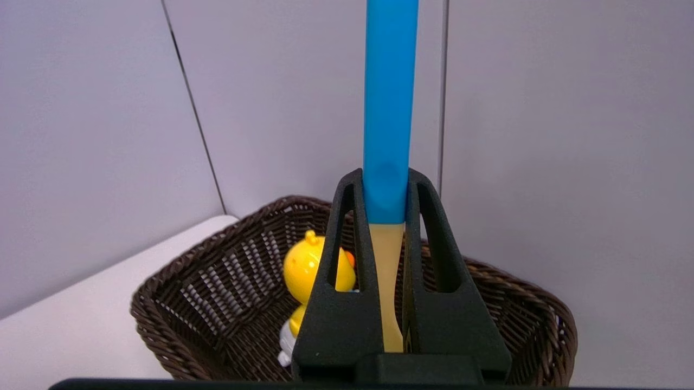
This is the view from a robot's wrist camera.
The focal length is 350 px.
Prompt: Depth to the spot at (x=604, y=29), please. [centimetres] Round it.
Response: It's roughly 17 cm from the lens.

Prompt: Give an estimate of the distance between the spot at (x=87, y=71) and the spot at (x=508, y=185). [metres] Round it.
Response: That's roughly 0.48 m.

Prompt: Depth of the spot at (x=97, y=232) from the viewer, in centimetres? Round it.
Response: The camera is 48 cm from the spot at (x=97, y=232).

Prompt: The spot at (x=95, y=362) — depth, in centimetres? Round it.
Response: It's roughly 35 cm from the lens.

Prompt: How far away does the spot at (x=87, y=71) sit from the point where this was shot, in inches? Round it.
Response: Depth: 17 in.

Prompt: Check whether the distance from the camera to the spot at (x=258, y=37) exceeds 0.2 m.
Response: yep

